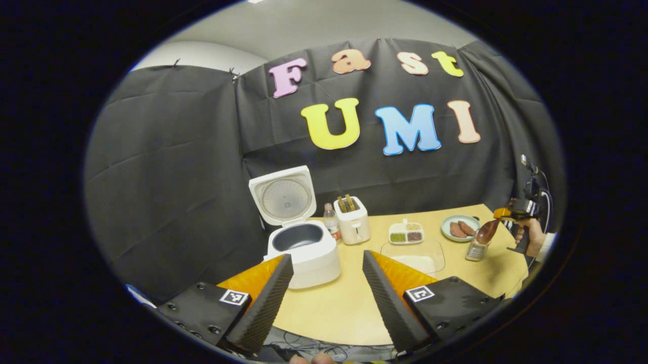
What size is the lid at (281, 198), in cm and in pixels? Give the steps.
Actual span ≈ 25.3 cm
Edge pixels: (256, 205), (313, 190)
Span in pixels = sqrt((313 - 256)^2 + (205 - 190)^2) = 59 px
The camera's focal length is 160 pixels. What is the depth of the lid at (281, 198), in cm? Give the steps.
Distance from the camera = focal length * actual span / span in pixels = 160 * 25.3 / 59 = 68.6 cm
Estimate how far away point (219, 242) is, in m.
0.782
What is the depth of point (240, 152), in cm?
107.5
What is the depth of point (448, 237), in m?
0.538
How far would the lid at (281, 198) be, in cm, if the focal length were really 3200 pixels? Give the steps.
Distance from the camera = focal length * actual span / span in pixels = 3200 * 25.3 / 59 = 1372.2 cm
